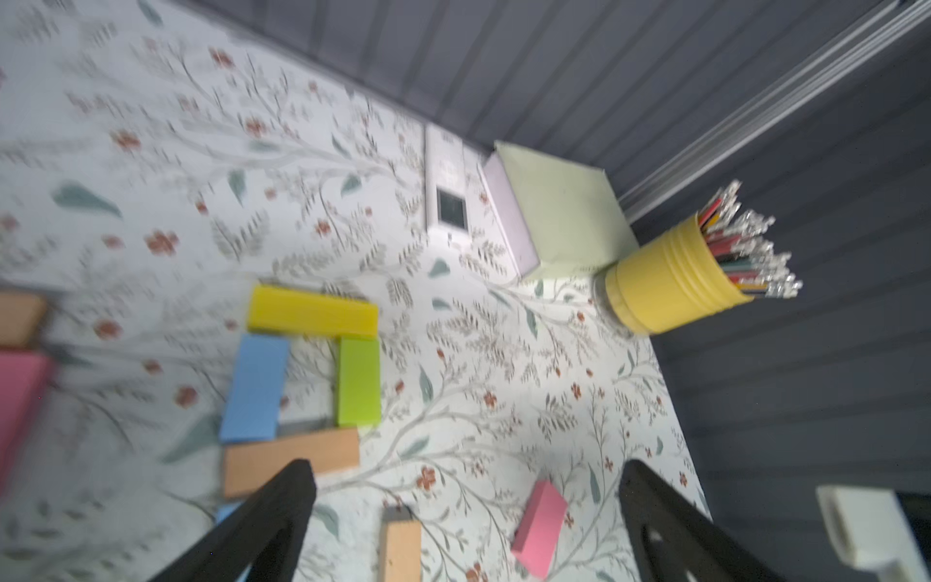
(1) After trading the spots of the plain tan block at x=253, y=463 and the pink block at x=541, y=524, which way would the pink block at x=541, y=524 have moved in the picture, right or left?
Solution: left
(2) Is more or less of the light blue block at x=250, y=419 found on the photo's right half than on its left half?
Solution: less
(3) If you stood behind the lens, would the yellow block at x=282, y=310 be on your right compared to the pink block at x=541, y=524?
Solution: no
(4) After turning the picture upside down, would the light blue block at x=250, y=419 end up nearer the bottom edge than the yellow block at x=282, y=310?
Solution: no
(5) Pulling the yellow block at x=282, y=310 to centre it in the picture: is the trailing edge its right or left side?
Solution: left
